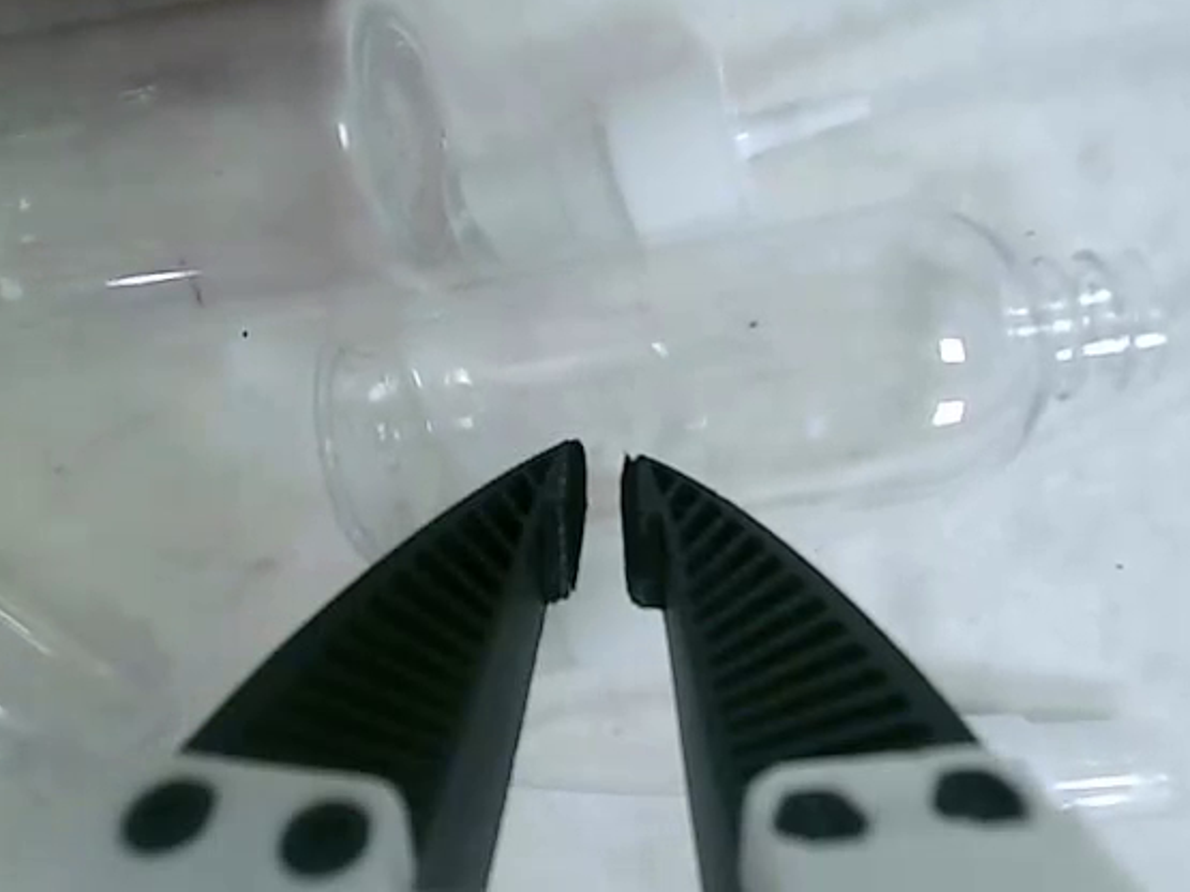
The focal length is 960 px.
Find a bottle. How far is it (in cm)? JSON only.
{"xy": [880, 350], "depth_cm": 15.4}
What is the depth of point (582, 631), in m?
0.18
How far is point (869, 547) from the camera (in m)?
0.17
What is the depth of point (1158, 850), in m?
0.19
